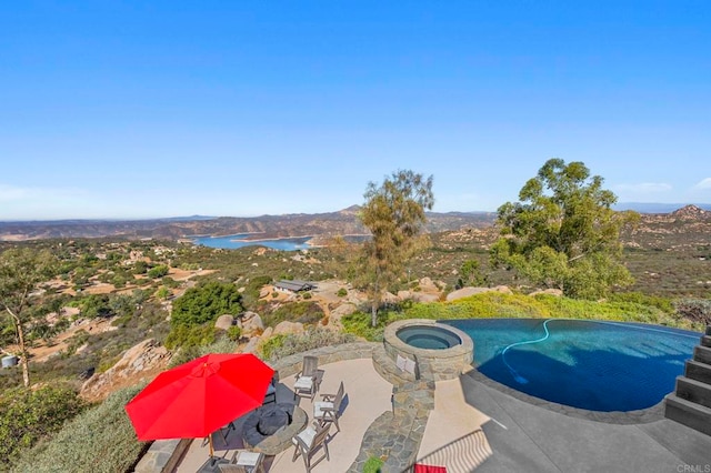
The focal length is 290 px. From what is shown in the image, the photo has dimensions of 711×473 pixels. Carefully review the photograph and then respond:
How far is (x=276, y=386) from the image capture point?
745cm

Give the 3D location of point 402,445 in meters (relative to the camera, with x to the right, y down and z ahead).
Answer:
(0.82, 3.63, 5.06)

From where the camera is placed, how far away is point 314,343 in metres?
10.0

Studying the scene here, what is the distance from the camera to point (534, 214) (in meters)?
16.9

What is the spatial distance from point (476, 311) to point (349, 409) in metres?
9.89

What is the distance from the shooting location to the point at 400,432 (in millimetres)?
5371

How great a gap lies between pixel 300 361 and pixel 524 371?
6.67 m

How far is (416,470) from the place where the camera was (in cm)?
483

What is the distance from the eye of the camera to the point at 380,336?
39.1 feet

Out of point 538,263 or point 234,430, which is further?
point 538,263

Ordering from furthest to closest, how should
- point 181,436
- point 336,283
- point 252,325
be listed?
point 336,283, point 252,325, point 181,436

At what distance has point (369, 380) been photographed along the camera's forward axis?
7.81 metres

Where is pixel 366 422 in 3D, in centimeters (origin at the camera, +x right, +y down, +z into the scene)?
(22, 387, 606)

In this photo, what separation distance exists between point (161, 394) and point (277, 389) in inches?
145

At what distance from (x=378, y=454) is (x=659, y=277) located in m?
40.0

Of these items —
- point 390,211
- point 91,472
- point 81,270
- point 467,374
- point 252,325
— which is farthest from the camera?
point 81,270

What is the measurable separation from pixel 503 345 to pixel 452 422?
544 centimetres

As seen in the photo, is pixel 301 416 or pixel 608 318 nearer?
pixel 301 416

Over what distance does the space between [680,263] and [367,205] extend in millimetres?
45978

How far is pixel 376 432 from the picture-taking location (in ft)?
17.8

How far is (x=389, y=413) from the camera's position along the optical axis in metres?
6.04

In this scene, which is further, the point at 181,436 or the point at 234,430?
the point at 234,430

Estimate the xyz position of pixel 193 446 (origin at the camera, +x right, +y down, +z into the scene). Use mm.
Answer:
(-3044, 3964, 5496)
